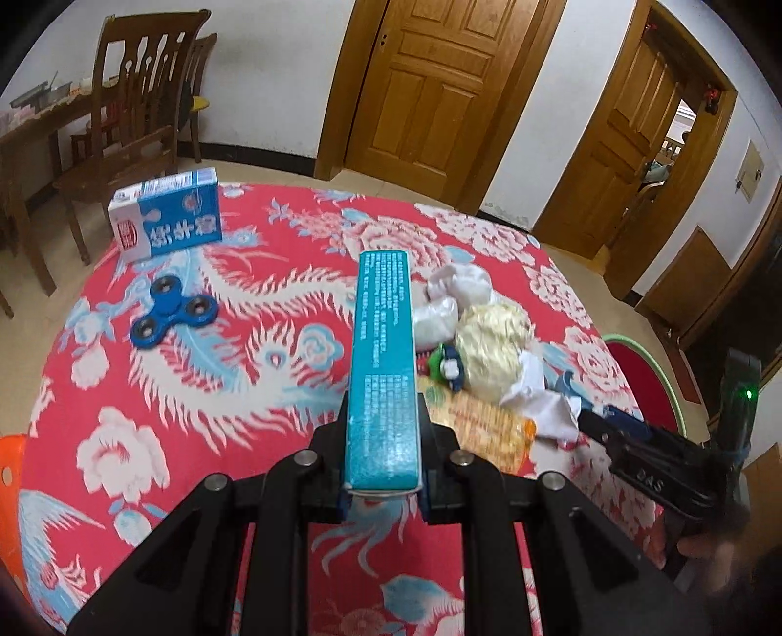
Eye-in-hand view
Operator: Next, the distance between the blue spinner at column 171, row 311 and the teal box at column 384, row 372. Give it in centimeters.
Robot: 17.7 cm
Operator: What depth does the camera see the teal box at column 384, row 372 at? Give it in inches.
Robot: 3.6 in
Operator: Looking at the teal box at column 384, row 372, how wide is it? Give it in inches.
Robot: 0.8 in
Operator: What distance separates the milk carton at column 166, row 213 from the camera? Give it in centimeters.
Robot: 19.6 cm
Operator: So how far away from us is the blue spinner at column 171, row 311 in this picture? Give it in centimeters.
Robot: 17.5 cm
